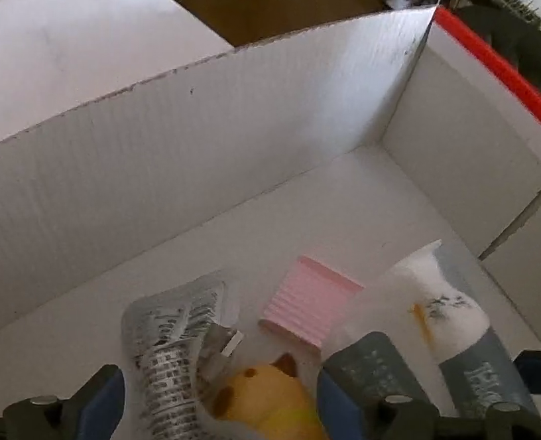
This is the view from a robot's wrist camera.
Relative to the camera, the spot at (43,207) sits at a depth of 171 millimetres.
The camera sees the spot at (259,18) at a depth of 1605 millimetres.
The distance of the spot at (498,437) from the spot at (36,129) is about 149 millimetres.
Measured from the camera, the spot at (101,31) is 340 millimetres away.
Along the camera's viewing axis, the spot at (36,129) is 143 millimetres out.
